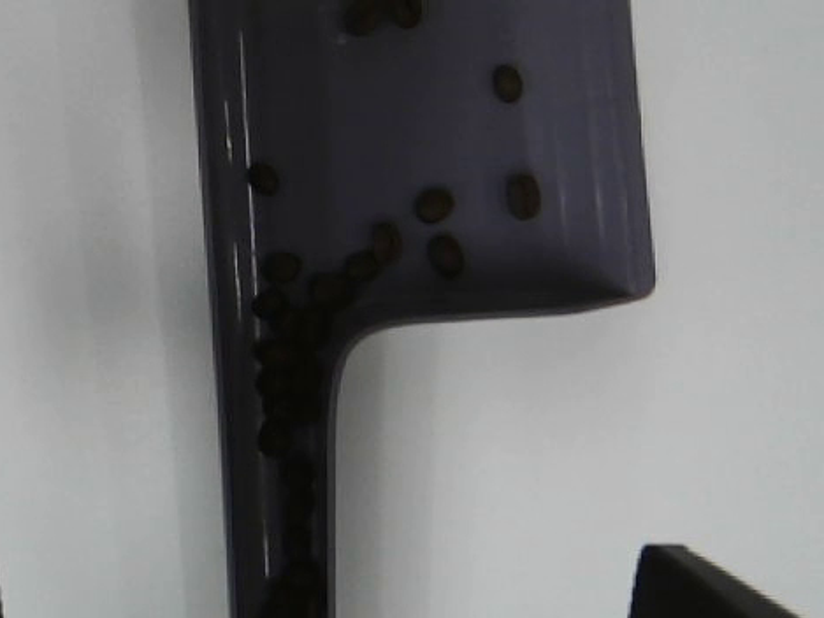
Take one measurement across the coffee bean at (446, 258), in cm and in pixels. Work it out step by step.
Physical size ~ 1.1 cm
Endpoints: (439, 235), (453, 277)
Size in pixels = sqrt((453 - 439)**2 + (277 - 235)**2) = 44 px
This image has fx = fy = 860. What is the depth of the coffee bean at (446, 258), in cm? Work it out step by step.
Distance = focal length * physical size / size in pixels = 860 * 1.1 / 44 = 21.5 cm
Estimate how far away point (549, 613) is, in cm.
26.8
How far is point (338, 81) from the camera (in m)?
0.21
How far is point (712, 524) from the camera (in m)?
0.26
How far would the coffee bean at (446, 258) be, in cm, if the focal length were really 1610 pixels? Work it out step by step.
Distance = focal length * physical size / size in pixels = 1610 * 1.1 / 44 = 40.3 cm
